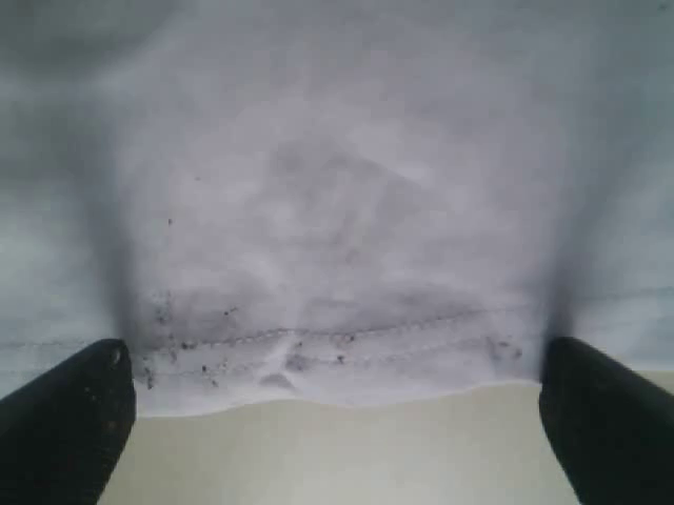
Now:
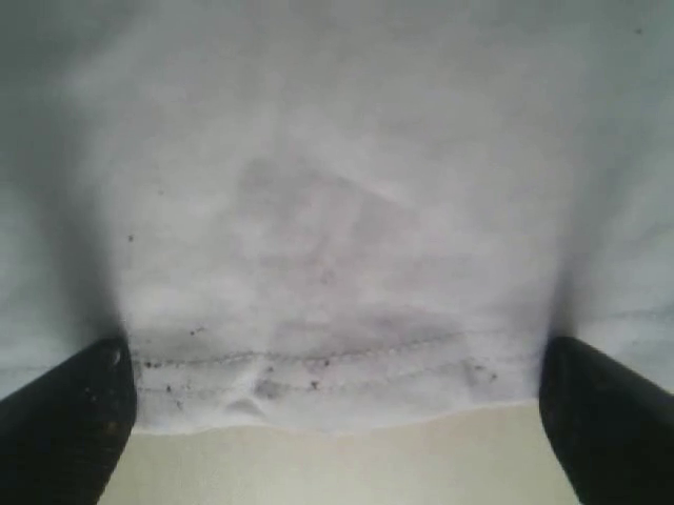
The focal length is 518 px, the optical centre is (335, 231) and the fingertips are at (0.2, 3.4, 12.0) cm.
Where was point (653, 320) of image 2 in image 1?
[670, 298]
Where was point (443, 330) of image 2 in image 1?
[467, 307]
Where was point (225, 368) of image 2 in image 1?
[258, 345]
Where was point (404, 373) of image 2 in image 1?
[428, 348]
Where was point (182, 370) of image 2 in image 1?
[217, 349]
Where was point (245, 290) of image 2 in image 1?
[275, 270]
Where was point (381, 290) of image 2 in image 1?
[404, 268]
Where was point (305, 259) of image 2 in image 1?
[331, 239]
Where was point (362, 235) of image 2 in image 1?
[385, 215]
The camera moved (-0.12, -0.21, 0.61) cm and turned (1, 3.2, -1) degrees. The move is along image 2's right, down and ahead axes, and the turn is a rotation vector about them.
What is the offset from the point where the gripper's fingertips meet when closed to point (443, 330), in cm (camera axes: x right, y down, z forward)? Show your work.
Match in image 1: (467, 307)
Lens distortion: small
With the camera's turn undone = (467, 307) rotated by (-1, -3.2, 1) degrees = (436, 317)
Disparity in y = 317 − 330 = -13 px
Pixels from centre = 317 − 231 = 86 px
Depth = (focal length × move down − pixels from centre × move ahead) ÷ disparity = (518 × (-0.21) − 86 × 0.61) ÷ (-13) = (-108.78 − 52.46) ÷ (-13) = -161.24 ÷ (-13) = 12.4 cm
Right of the camera = (x − centre x) × depth ÷ focal length = (443 − 335) × 12.4 ÷ 518 = 2.6 cm
Down from the camera = (y − centre y) × depth ÷ focal length = (330 − 231) × 12.4 ÷ 518 = 2.4 cm
Offset = (right, down, depth) − fingertips = (2.6, 2.4, 12.4) − (0.2, 3.4, 12.0) = (2.4, -1.0, 0.4) cm
Between the fingers? maybe
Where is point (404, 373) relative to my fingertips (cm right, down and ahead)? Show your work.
Match in image 1: (428, 348)
Lens distortion: small
With the camera's turn undone = (428, 348) rotated by (-1, -3.2, 1) degrees = (397, 358)
Disparity in y = 358 − 373 = -15 px
Pixels from centre = 358 − 231 = 127 px
Depth = (focal length × move down − pixels from centre × move ahead) ÷ disparity = (518 × (-0.21) − 127 × 0.61) ÷ (-15) = (-108.78 − 77.47) ÷ (-15) = -186.25 ÷ (-15) = 12.4 cm
Right of the camera = (x − centre x) × depth ÷ focal length = (404 − 335) × 12.4 ÷ 518 = 1.7 cm
Down from the camera = (y − centre y) × depth ÷ focal length = (373 − 231) × 12.4 ÷ 518 = 3.4 cm
Offset = (right, down, depth) − fingertips = (1.7, 3.4, 12.4) − (0.2, 3.4, 12.0) = (1.5, 0.0, 0.4) cm
Between the fingers? yes
